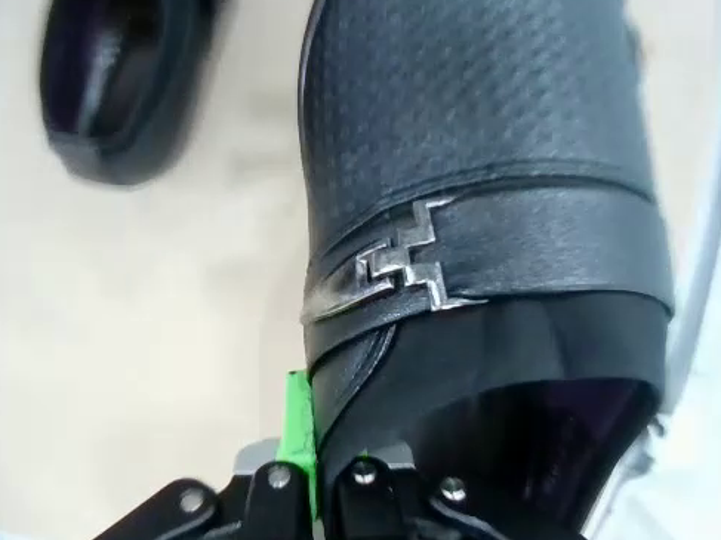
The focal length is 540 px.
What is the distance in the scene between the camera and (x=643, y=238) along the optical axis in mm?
98

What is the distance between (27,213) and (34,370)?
0.106 meters

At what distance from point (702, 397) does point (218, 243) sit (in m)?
1.293

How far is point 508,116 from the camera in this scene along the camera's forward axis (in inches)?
4.06

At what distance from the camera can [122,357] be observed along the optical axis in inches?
12.45

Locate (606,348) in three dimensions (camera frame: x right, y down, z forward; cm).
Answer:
(4.5, 1.4, 9.1)

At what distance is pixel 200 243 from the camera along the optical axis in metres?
0.310

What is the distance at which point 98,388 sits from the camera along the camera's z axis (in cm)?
31.8

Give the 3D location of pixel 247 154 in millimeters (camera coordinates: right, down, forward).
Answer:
(-65, -68, 304)

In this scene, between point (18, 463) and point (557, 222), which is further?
point (18, 463)

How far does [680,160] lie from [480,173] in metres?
0.336

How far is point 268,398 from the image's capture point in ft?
1.105

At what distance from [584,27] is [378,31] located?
0.048m

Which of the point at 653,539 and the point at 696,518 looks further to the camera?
the point at 653,539

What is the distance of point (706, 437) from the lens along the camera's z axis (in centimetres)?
110.4

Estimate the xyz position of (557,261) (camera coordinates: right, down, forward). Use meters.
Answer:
(0.036, -0.002, 0.094)

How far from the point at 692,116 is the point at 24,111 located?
464 millimetres

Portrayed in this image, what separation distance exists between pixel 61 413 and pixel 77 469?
46 millimetres

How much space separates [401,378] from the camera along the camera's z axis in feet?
0.326

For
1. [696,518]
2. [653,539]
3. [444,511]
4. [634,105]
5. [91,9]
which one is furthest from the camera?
[653,539]

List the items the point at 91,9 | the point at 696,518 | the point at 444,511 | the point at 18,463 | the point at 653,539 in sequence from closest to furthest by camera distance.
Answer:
the point at 444,511 → the point at 91,9 → the point at 18,463 → the point at 696,518 → the point at 653,539

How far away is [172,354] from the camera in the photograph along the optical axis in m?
0.321

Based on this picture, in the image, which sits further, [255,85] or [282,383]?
[282,383]
